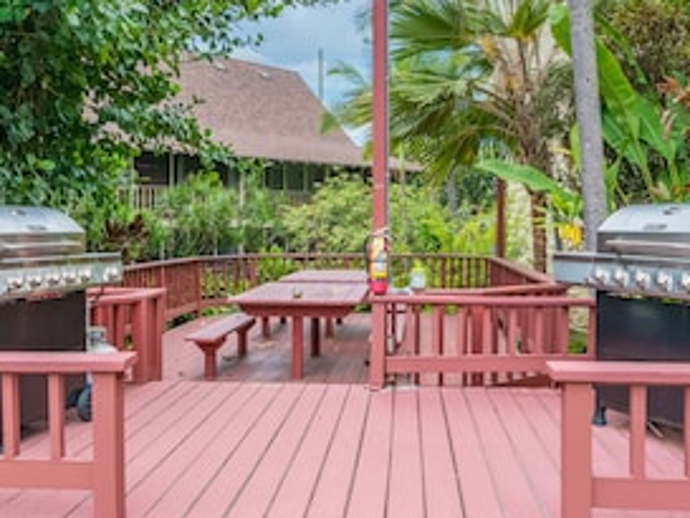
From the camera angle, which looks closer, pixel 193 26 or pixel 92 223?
pixel 193 26

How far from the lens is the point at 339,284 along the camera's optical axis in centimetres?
684

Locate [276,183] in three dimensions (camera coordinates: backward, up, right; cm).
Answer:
(-1888, 206, -183)

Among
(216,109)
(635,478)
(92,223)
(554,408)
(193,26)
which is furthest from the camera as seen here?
(216,109)

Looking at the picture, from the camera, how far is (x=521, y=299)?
4.16 m

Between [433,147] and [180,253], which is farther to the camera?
[180,253]

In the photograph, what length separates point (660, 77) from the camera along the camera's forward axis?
594 cm

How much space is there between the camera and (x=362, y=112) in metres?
8.48

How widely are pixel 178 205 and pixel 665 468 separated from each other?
8.21 metres

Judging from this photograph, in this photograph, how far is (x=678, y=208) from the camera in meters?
3.18

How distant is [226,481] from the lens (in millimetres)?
2951

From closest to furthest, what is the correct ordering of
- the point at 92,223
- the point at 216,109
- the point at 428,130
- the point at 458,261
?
the point at 92,223 → the point at 428,130 → the point at 458,261 → the point at 216,109

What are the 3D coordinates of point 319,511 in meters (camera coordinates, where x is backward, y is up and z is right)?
(-2.64, -0.92, -0.09)

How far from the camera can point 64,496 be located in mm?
2801

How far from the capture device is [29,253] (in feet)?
10.4

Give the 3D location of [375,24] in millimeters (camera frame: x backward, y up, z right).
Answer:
(-4663, 1570, 200)

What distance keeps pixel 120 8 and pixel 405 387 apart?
9.33ft

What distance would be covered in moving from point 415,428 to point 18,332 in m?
2.02

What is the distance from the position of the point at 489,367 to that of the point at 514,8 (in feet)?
12.7

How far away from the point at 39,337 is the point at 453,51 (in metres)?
5.14

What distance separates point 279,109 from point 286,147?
2375 millimetres

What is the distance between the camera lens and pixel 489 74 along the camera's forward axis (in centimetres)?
717

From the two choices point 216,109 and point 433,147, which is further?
point 216,109
